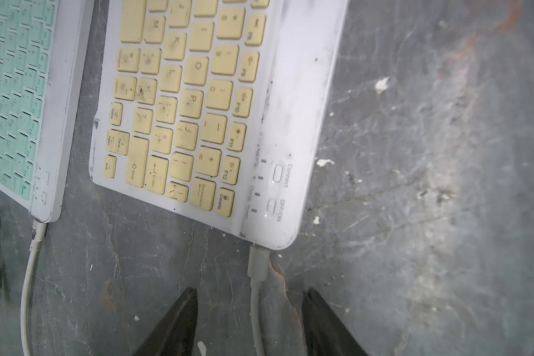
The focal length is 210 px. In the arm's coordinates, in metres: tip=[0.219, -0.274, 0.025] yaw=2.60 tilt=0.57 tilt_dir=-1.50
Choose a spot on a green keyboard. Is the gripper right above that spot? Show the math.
Green keyboard: pixel (20, 7)
Where the gripper would land: (263, 276)
Offset right in the image ~ -0.201 m
Offset up in the image ~ 0.178 m
Image right, in the arm's axes = (cos(yaw), sin(yaw)) = (cos(2.60), sin(2.60)) = (-0.857, 0.516)
Image up, in the arm's axes = (-sin(yaw), cos(yaw)) = (-0.516, -0.857)
Move = offset right * image right + offset up * image up = -0.201 * (-0.857, 0.516) + 0.178 * (-0.516, -0.857) = (0.080, -0.256) m
Target = tip + move = (0.219, -0.274) + (0.080, -0.256) = (0.299, -0.530) m
Distance to move = sqrt(0.080**2 + (-0.256)**2) = 0.268 m
Lined up (within 0.02 m)? 0.268 >= 0.02, so no
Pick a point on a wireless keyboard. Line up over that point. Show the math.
Wireless keyboard: pixel (195, 43)
Where the gripper would land: (263, 276)
Offset right in the image ~ -0.037 m
Offset up in the image ~ 0.119 m
Image right, in the arm's axes = (cos(yaw), sin(yaw)) = (cos(2.60), sin(2.60)) = (-0.857, 0.516)
Image up, in the arm's axes = (-sin(yaw), cos(yaw)) = (-0.516, -0.857)
Move = offset right * image right + offset up * image up = -0.037 * (-0.857, 0.516) + 0.119 * (-0.516, -0.857) = (-0.030, -0.121) m
Target = tip + move = (0.219, -0.274) + (-0.030, -0.121) = (0.189, -0.395) m
Distance to move = sqrt((-0.030)**2 + (-0.121)**2) = 0.125 m
Lined up before the move (within 0.02 m)? 0.125 >= 0.02, so no
